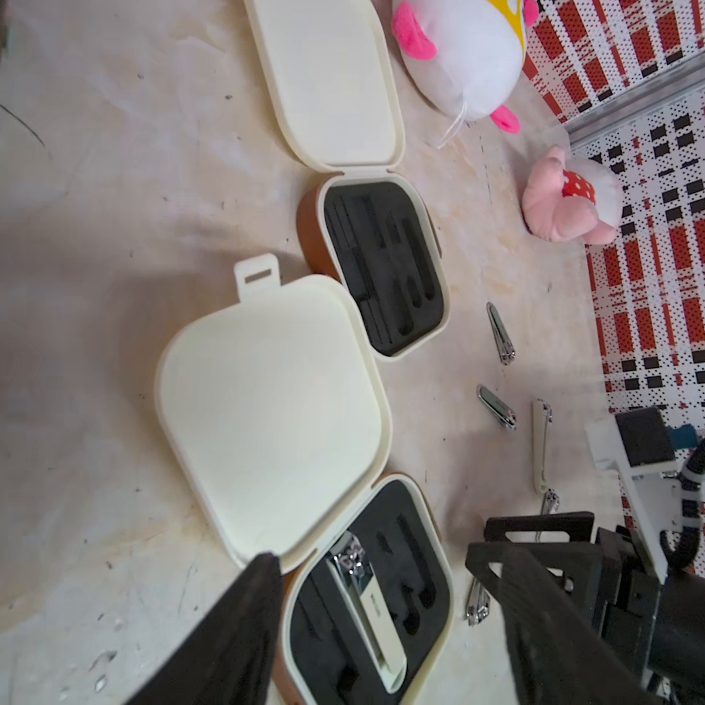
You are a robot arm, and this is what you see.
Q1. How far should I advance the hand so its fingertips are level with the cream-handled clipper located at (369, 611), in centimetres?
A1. Close to 5.8 cm.

